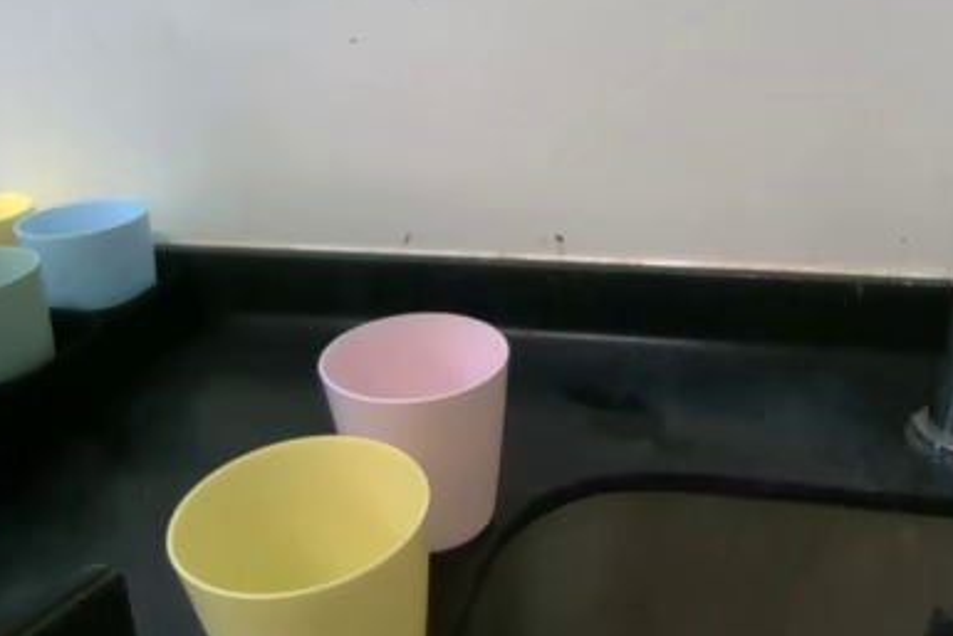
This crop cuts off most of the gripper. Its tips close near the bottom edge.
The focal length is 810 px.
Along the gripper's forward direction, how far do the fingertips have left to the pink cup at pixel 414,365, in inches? About 10.0 inches.
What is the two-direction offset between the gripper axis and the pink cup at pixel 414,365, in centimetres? Left 5.5 centimetres; down 10.8 centimetres.
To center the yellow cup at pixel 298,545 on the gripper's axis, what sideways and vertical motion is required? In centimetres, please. Left 8.1 centimetres; down 11.8 centimetres.
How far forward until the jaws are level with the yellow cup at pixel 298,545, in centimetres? About 14.4 centimetres.
